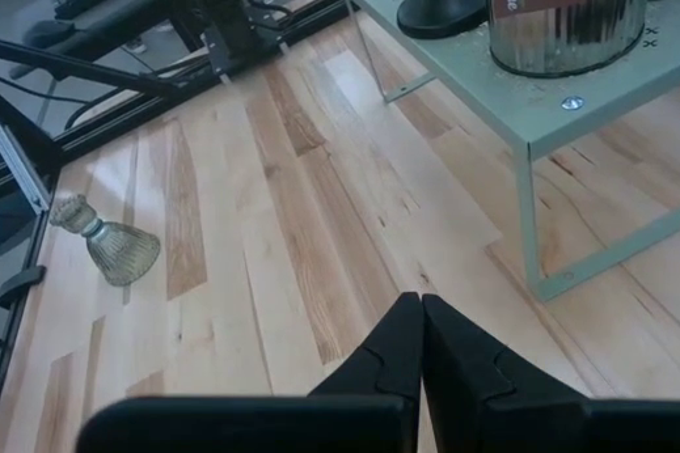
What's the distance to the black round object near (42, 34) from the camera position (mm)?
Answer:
853
